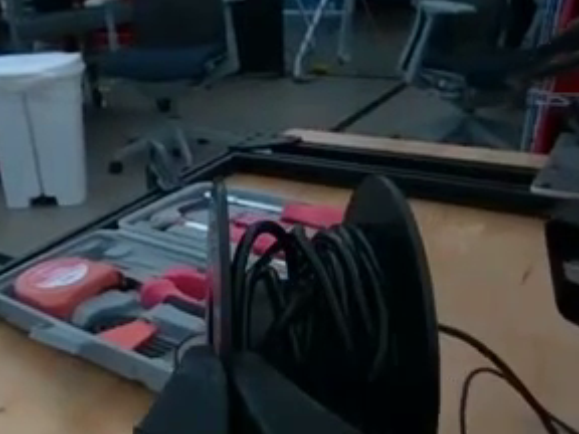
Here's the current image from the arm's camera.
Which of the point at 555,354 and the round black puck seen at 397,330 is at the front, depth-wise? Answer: Of the point at 555,354 and the round black puck seen at 397,330, the one in front from the camera's view is the round black puck seen at 397,330.
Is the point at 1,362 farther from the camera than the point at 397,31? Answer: No
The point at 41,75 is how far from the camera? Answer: The scene depth at the point at 41,75 is 2.41 m.
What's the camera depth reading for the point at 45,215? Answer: In camera coordinates, the point at 45,215 has a depth of 2.56 m.
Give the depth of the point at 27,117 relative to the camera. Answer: The distance from the camera to the point at 27,117 is 2.47 m.
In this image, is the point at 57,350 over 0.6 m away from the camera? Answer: No
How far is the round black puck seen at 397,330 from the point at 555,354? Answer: The real-world distance between the round black puck seen at 397,330 and the point at 555,354 is approximately 0.29 m.
